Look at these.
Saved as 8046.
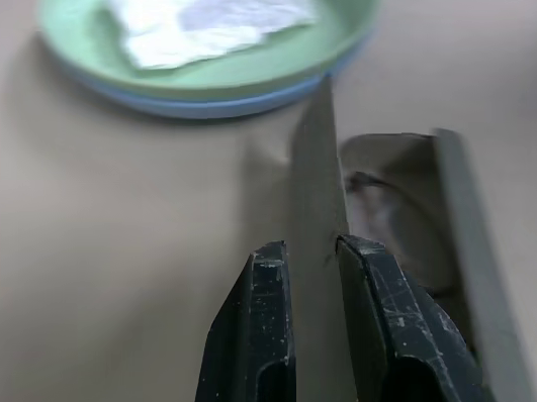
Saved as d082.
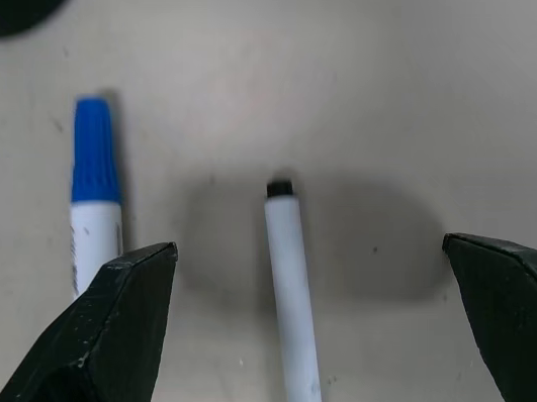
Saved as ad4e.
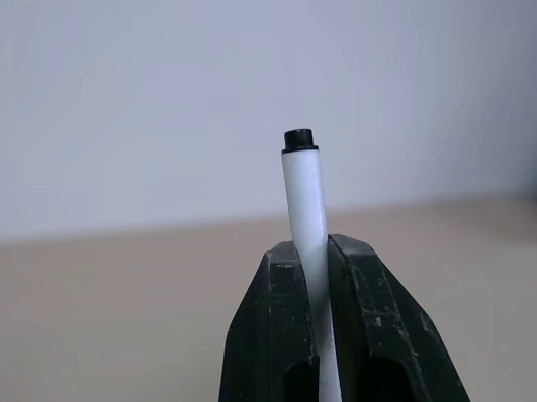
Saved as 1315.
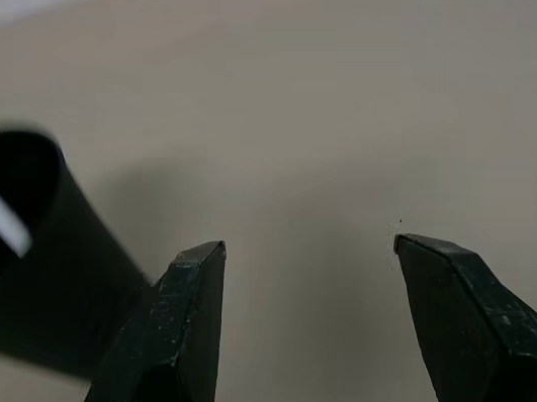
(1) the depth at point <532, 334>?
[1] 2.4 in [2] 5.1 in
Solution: 1
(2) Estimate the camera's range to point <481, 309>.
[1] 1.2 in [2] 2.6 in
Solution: 2
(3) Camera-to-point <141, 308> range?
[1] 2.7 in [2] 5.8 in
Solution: 1
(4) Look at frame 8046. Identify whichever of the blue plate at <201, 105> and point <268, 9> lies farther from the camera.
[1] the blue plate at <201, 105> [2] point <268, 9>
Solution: 2
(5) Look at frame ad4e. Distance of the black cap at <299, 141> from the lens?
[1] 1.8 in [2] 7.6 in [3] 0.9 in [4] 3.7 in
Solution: 4
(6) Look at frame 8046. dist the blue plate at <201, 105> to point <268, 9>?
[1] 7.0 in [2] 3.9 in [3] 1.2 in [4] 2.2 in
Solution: 2
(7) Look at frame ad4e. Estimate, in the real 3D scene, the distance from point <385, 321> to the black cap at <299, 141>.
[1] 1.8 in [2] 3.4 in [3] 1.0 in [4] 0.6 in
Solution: 1
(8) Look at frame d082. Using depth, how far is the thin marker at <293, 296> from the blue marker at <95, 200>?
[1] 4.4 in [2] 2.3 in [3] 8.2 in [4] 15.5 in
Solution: 2
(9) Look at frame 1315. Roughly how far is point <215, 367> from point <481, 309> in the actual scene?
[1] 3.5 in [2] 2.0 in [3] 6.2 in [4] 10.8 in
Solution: 2
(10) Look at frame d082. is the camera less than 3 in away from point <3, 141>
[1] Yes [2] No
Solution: 2
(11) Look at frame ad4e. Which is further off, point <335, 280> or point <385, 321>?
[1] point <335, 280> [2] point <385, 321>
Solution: 1
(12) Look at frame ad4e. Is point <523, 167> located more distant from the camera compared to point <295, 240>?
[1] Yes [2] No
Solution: 1
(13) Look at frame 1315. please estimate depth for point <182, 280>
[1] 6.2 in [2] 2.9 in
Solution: 2
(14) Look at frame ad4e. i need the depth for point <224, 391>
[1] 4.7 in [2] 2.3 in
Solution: 2
